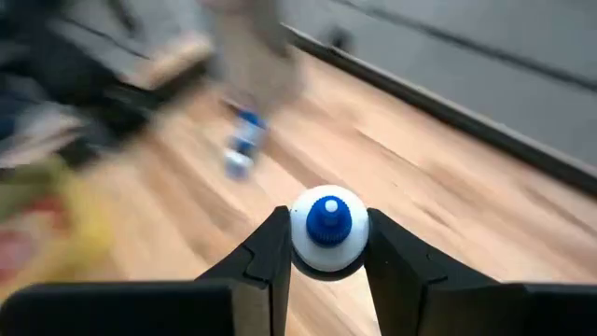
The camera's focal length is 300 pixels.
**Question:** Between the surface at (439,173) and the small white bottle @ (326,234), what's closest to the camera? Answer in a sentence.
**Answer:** From the camera's viewpoint, the closer of the surface at (439,173) and the small white bottle @ (326,234) is the small white bottle @ (326,234).

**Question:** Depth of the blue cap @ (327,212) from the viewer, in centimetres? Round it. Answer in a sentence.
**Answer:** The distance from the camera to the blue cap @ (327,212) is 9 cm.

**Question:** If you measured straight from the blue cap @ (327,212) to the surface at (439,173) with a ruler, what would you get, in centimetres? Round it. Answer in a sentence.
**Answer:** The 3D distance between the blue cap @ (327,212) and the surface at (439,173) comes to 39 cm.

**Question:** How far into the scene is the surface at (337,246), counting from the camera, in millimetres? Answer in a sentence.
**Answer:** The distance between the lens and the surface at (337,246) is 92 mm.

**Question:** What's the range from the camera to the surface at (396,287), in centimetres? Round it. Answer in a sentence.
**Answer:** The surface at (396,287) sits 7 cm from the camera.

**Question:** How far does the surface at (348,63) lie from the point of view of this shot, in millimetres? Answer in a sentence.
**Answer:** The distance between the lens and the surface at (348,63) is 573 mm.

